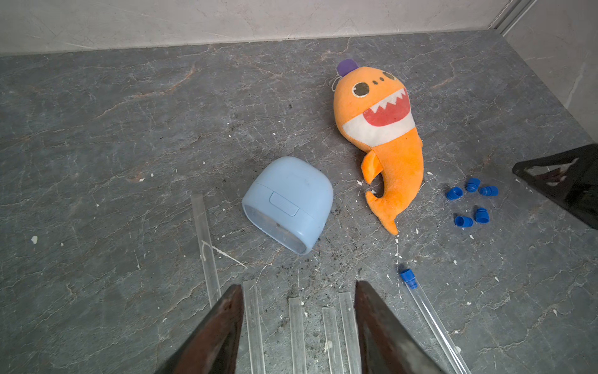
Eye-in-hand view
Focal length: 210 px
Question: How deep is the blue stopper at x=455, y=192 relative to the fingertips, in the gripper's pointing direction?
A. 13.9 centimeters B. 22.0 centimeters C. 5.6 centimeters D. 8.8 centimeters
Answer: B

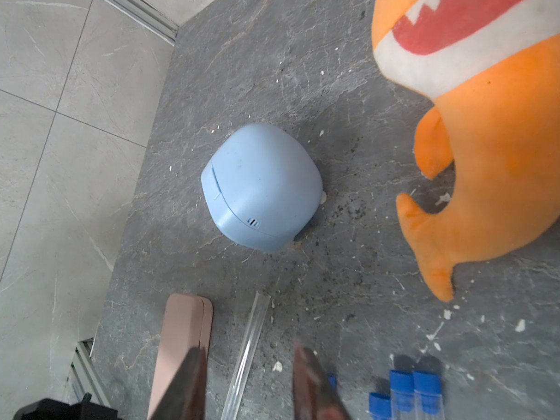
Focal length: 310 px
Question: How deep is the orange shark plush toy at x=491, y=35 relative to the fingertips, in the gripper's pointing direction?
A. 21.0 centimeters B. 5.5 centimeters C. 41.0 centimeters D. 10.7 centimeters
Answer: D

